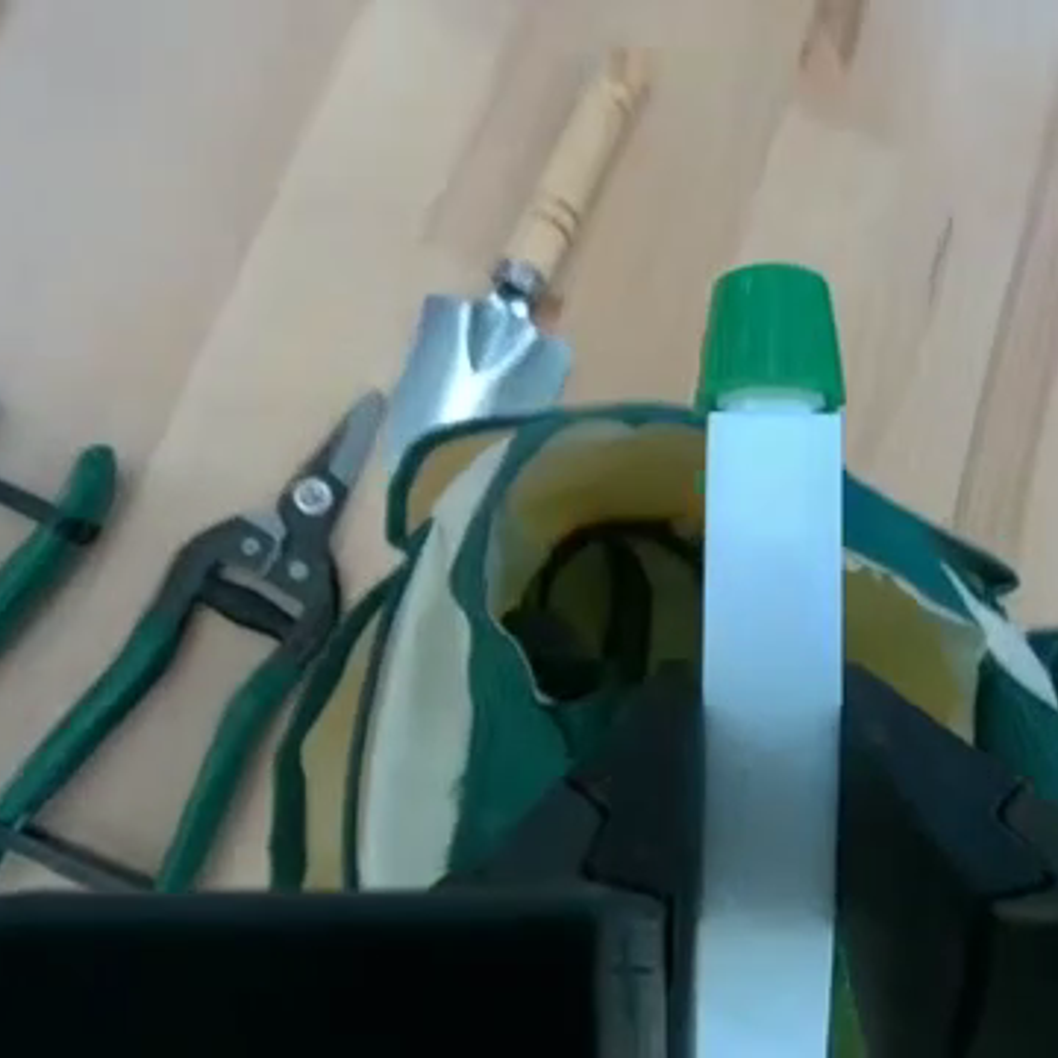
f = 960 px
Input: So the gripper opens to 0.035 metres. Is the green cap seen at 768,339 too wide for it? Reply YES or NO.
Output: NO.
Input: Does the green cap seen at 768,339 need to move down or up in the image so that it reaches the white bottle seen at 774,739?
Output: Down.
